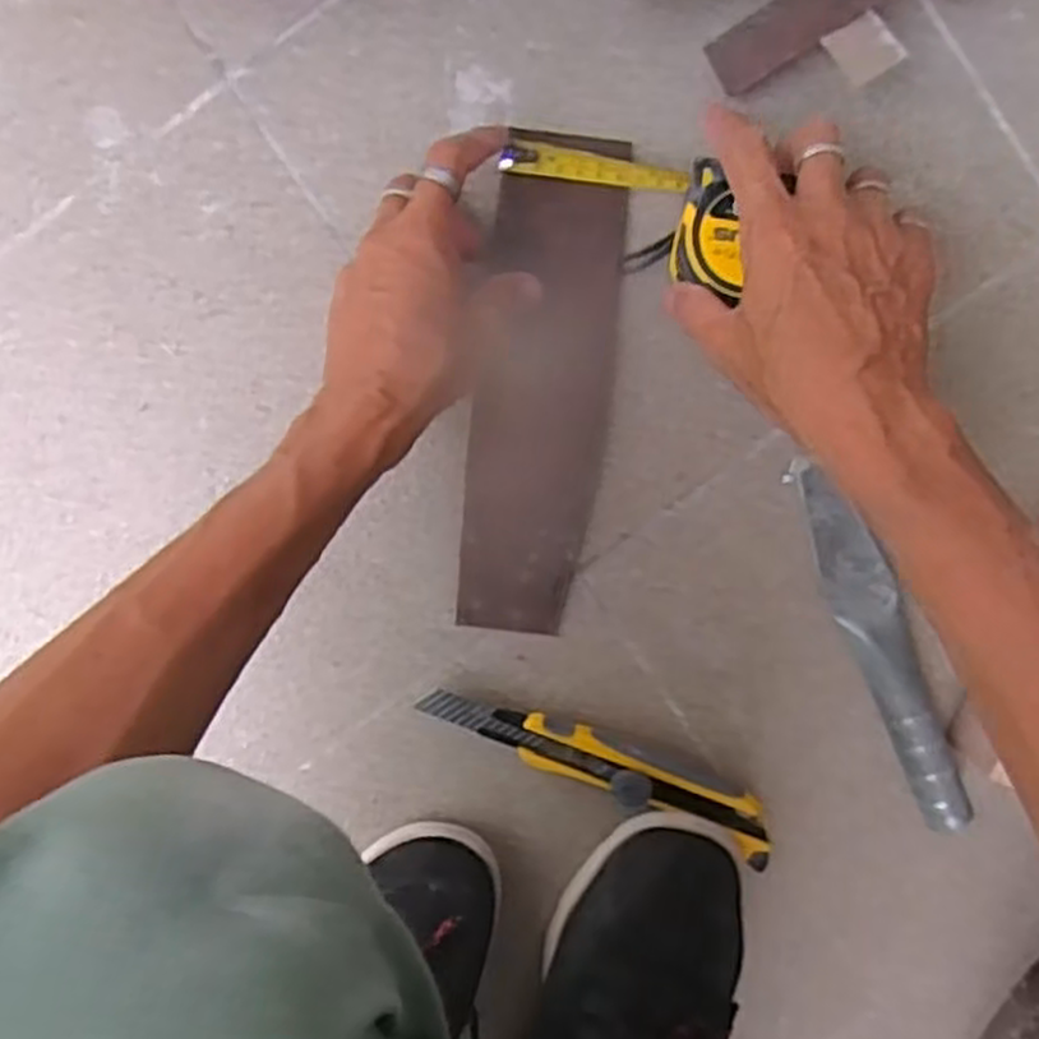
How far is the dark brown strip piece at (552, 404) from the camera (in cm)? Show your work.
Edges: (565, 182), (520, 632)
Real size across the line of sight ≈ 23.0 cm
Size in pixels = sqrt((565 - 520)^2 + (632 - 182)^2) = 452 px
Focal length ≈ 950 px
Distance from the camera = focal length * real size / size in pixels = 950 * 23.0 / 452 = 48.3 cm
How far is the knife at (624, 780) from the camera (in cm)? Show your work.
Edges: (430, 692), (770, 851)
Real size across the line of sight ≈ 19.8 cm
Size in pixels = sqrt((770 - 430)^2 + (851 - 692)^2) = 375 px
Distance from the camera = focal length * real size / size in pixels = 950 * 19.8 / 375 = 50.2 cm
